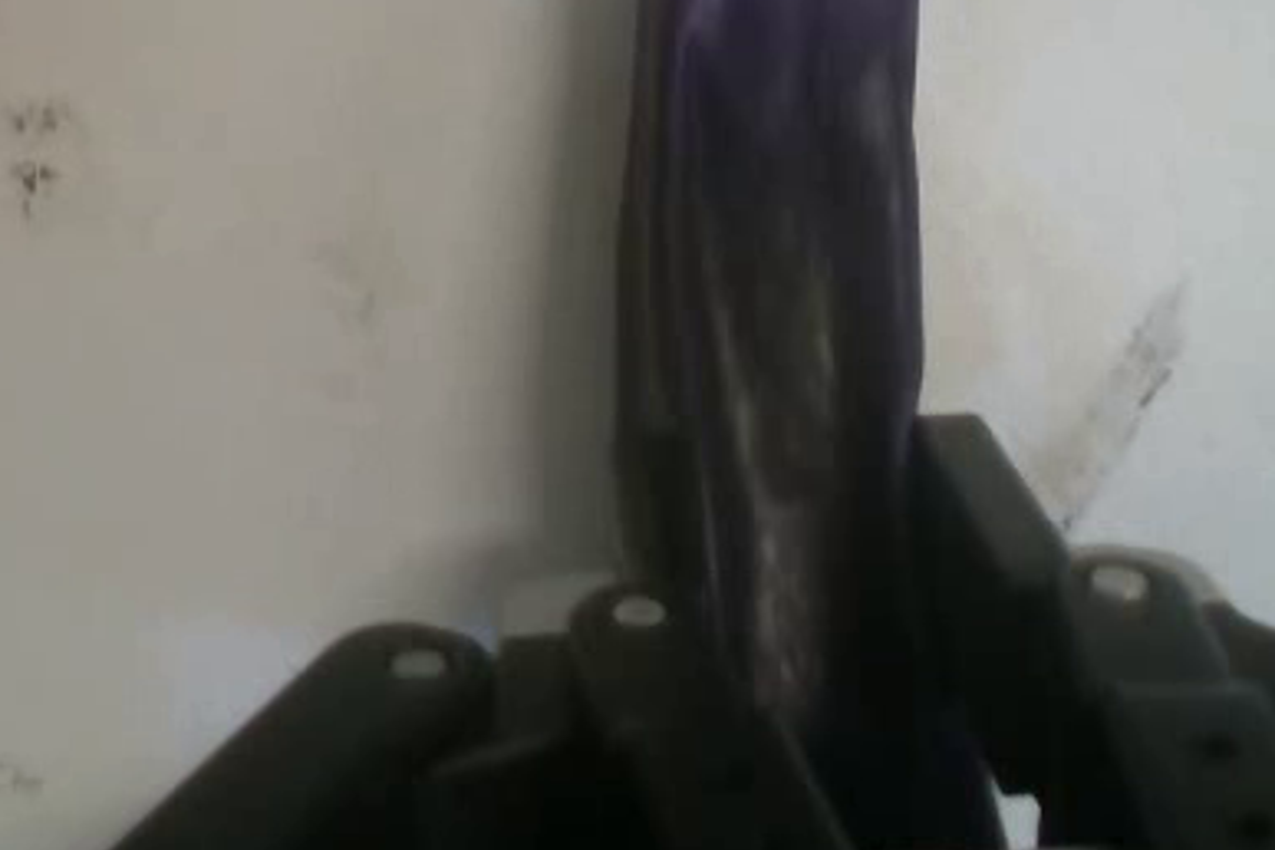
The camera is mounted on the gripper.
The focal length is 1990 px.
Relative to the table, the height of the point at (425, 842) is 106 millimeters.
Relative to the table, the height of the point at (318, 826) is 116 millimeters.
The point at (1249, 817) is 131 millimeters above the table.
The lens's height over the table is 237 millimeters.
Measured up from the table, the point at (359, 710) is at 105 millimeters.
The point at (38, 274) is 0 millimeters above the table.
